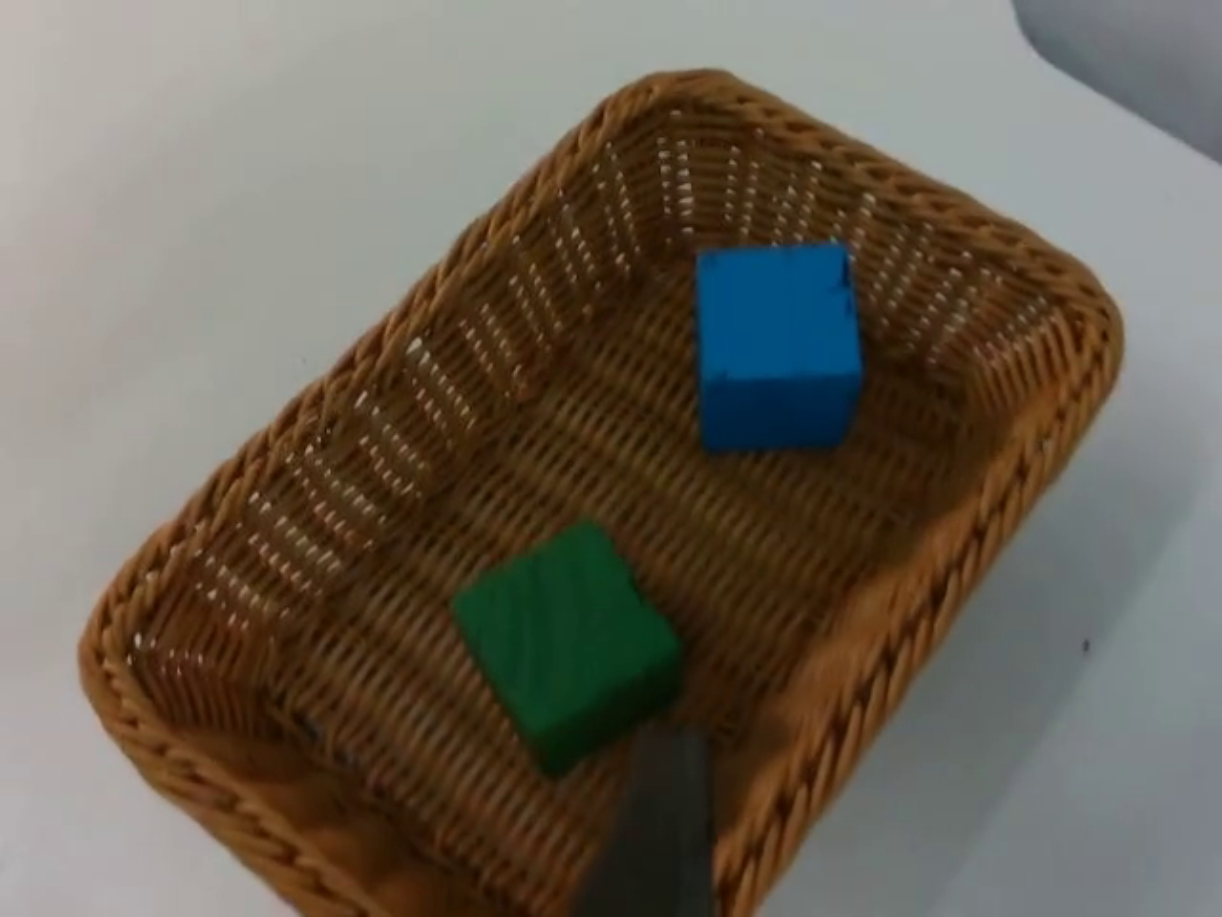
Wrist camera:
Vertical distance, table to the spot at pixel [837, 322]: 65 mm
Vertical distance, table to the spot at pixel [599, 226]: 41 mm
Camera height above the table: 367 mm
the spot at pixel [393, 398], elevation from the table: 51 mm
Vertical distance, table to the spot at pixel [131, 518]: 0 mm
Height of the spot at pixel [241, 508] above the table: 60 mm
